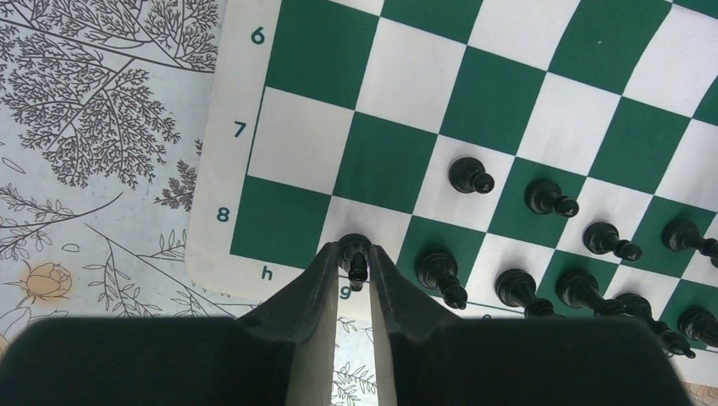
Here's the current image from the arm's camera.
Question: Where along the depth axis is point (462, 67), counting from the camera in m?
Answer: 0.148 m

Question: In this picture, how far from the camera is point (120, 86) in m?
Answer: 0.141 m

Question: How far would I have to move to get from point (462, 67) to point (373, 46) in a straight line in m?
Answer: 0.037 m

